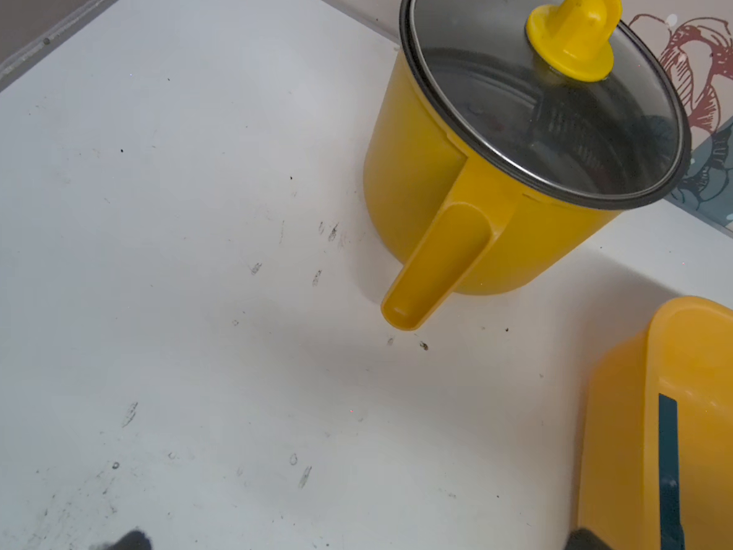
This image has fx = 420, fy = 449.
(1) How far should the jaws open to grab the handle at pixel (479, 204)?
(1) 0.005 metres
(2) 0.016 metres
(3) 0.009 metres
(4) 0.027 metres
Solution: 4
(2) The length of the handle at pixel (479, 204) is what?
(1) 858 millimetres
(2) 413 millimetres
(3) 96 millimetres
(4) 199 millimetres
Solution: 3
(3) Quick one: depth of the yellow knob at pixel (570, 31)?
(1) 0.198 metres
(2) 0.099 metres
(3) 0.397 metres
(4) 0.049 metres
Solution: 1
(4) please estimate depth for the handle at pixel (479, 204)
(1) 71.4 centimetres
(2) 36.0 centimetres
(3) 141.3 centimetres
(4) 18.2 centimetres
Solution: 4
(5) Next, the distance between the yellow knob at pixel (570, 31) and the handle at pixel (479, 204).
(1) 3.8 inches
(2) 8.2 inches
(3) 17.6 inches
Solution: 1
